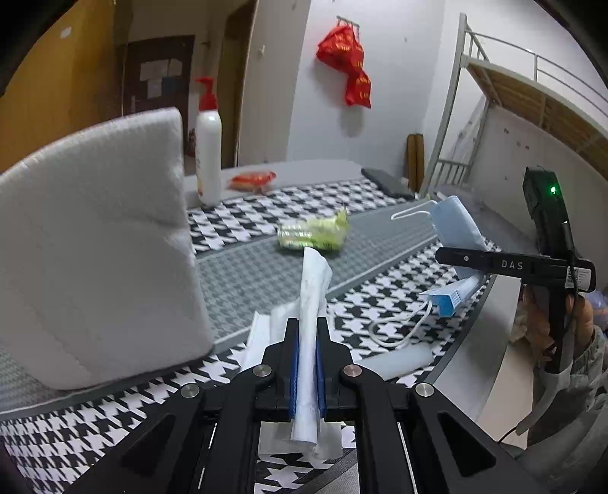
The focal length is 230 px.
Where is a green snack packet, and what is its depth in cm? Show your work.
Position in the image: (312, 234)
Opposite edges: (279, 246), (349, 224)
Span in pixels = √((349 − 279)² + (246 − 224)²) = 73 px
Actual span ≈ 8.6 cm
Distance from the camera = focal length × actual span ÷ span in pixels = 230 × 8.6 ÷ 73 = 27.1 cm
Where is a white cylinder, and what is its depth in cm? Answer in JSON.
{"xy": [395, 361], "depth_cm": 16.6}
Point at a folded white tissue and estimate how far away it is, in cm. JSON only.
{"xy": [312, 289], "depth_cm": 12.3}
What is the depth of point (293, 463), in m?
0.109
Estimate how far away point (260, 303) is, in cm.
21.0
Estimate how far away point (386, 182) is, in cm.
51.4
